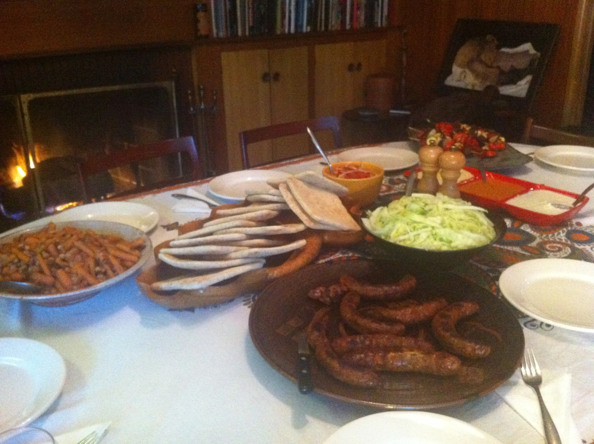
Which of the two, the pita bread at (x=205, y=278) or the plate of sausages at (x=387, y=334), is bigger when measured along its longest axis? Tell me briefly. The plate of sausages.
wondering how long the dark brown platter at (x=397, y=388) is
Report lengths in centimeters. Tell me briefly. I'd guess 40.0 centimeters.
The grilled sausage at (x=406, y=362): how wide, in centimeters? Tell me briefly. 2.6 centimeters wide.
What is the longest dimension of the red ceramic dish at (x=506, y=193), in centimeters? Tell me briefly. Maybe 38.3 centimeters.
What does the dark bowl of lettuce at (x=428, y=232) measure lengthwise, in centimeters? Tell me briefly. Looks like 24.9 centimeters.
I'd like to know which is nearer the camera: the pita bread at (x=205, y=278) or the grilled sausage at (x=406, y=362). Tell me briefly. The grilled sausage is closer to the camera.
